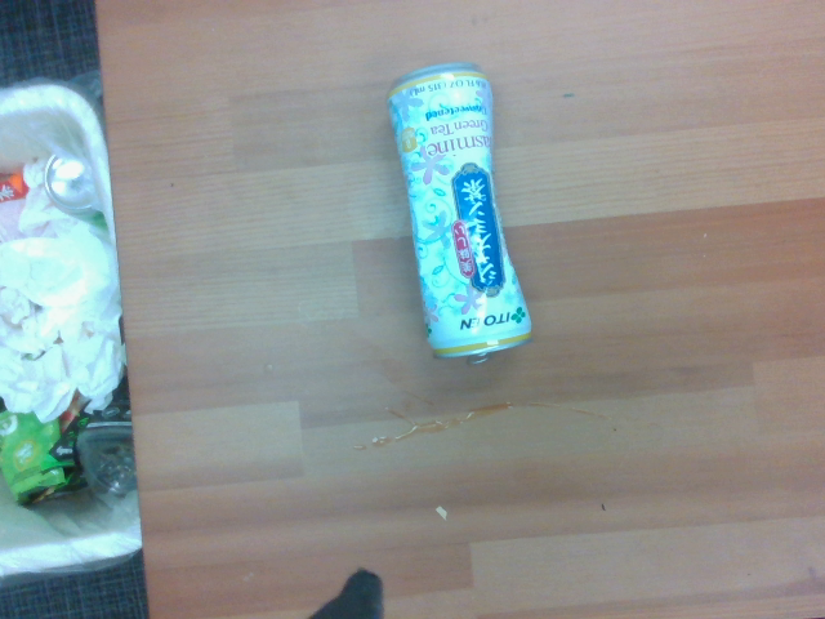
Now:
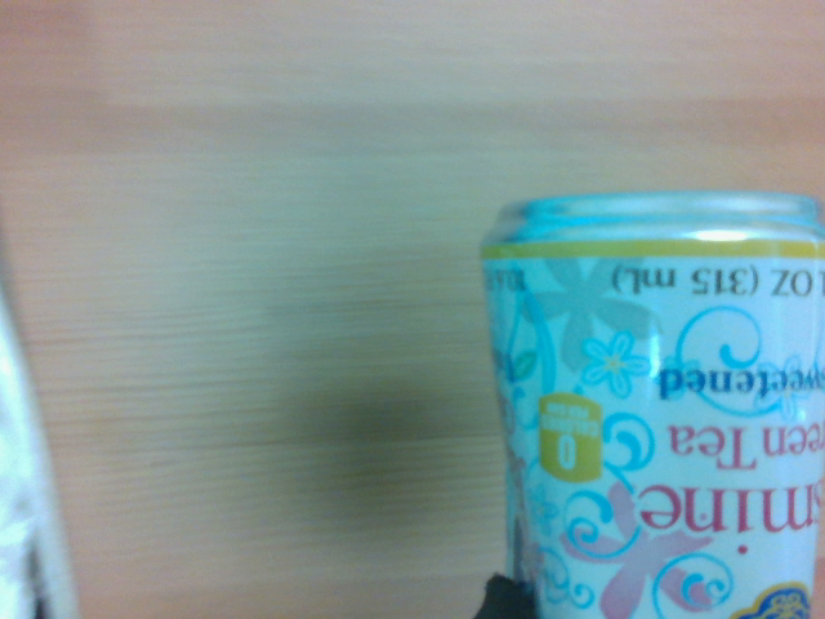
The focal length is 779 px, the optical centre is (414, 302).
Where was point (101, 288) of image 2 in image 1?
[183, 95]
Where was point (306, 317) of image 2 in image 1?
[276, 105]
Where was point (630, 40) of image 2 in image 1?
out of view
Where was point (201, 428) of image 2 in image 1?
[231, 160]
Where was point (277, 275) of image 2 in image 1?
[261, 85]
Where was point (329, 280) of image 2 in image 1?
[285, 86]
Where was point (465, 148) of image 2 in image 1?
[345, 18]
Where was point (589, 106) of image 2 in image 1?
out of view
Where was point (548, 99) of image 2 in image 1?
out of view
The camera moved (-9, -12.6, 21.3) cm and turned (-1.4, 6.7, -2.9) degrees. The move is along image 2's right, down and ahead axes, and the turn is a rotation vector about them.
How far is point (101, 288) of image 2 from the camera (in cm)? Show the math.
Same point in image 1: (183, 95)
Lens distortion: small
Corrected for the turn = (183, 95) rotated by (1.4, -6.7, 2.9) degrees = (90, 51)
Shift in y = 51 − 288 = -237 px
Pixels from centre = 51 − 302 = -251 px
Depth = (focal length × move down − pixels from centre × move ahead) ÷ shift = (779 × (-12.6) − (-251) × 21.3) ÷ (-237) = (-9815.4 − (-5346.3)) ÷ (-237) = -4469.1 ÷ (-237) = 18.9 cm
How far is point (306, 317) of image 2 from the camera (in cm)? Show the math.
Same point in image 1: (276, 105)
Lens distortion: small
Corrected for the turn = (276, 105) rotated by (1.4, -6.7, 2.9) degrees = (190, 70)
Shift in y = 70 − 317 = -247 px
Pixels from centre = 70 − 302 = -232 px
Depth = (focal length × move down − pixels from centre × move ahead) ÷ shift = (779 × (-12.6) − (-232) × 21.3) ÷ (-247) = (-9815.4 − (-4941.6)) ÷ (-247) = -4873.8 ÷ (-247) = 19.7 cm
